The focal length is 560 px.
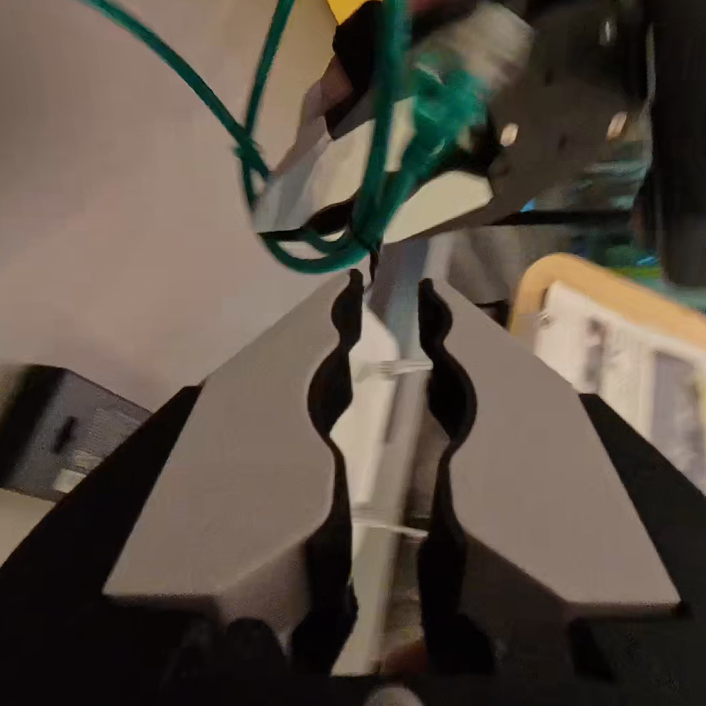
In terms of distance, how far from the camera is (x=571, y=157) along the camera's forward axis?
208mm

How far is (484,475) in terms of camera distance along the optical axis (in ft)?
0.26

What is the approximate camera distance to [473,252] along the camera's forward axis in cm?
321.6

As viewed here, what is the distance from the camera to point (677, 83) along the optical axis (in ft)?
0.47

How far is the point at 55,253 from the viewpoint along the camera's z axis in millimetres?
267

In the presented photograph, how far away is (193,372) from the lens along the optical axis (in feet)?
1.14

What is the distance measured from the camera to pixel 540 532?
71mm

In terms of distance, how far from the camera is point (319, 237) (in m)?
0.22

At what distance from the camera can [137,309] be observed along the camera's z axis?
1.012 feet

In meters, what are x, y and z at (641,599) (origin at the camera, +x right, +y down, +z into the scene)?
(0.033, 0.028, 0.062)

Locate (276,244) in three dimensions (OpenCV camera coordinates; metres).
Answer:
(-0.028, -0.042, 0.219)

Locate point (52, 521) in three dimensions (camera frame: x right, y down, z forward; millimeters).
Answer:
(-38, 21, 75)
